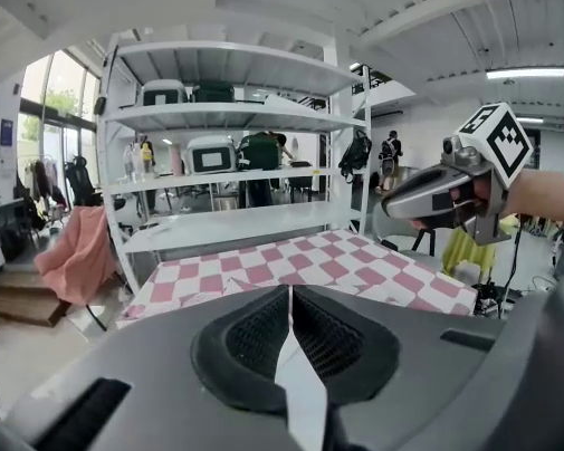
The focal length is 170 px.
- Is it the point at (343, 117) or the cloth @ (312, 259) that's farther from the camera?
[A] the point at (343, 117)
[B] the cloth @ (312, 259)
- A
- Is it the point at (317, 186) or the point at (198, 271) that's farther from the camera?
[A] the point at (317, 186)
[B] the point at (198, 271)
- A
- Is it the point at (202, 171) or the point at (334, 284) that's farther from the camera?
[A] the point at (334, 284)
[B] the point at (202, 171)
- B
- Give me the range from the camera to the point at (335, 204).
[A] 1870 mm
[B] 965 mm
- A
- Report the point-to-point distance between the cloth @ (312, 259) and the point at (198, 271).
[A] 170 mm
[B] 372 mm
- B
